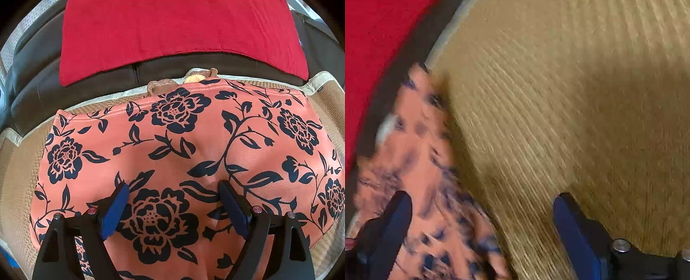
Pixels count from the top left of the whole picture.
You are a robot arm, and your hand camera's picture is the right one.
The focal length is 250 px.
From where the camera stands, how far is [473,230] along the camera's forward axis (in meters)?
0.146

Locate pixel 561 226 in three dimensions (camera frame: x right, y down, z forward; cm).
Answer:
(2.0, 3.8, 10.5)

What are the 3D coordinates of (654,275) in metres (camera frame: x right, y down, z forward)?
(0.047, 0.045, 0.066)

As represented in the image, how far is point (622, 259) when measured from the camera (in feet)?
0.232

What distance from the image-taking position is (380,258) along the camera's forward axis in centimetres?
7.2

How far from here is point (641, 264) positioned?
6.7 centimetres

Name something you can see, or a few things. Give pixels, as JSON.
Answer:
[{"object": "mat", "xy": [639, 44]}]

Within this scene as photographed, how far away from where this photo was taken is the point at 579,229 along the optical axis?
8.9 cm

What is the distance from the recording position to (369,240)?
0.234ft

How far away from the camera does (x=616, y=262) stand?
0.235 feet

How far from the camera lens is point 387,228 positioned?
0.083 metres
